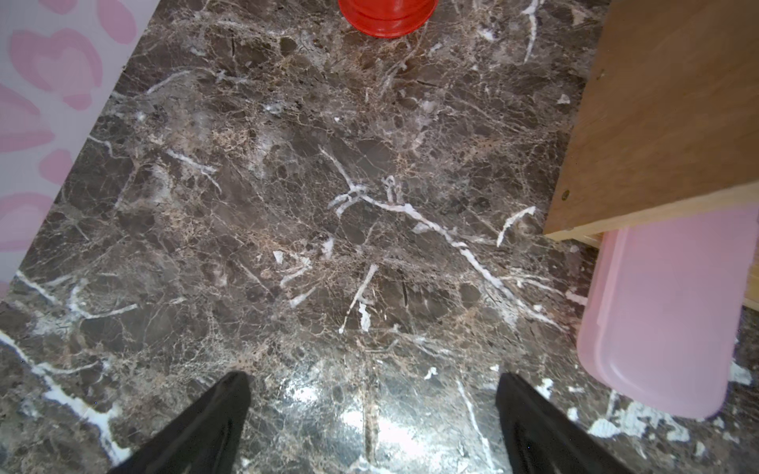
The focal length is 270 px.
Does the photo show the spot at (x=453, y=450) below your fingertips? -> Yes.
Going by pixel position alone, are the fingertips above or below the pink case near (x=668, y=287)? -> Below.
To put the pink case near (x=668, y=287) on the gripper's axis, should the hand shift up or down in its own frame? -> Down.
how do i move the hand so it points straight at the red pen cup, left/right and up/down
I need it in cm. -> Right: 1.1 centimetres / up: 13.8 centimetres.
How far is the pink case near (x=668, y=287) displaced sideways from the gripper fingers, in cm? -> Right: 20.2 centimetres.
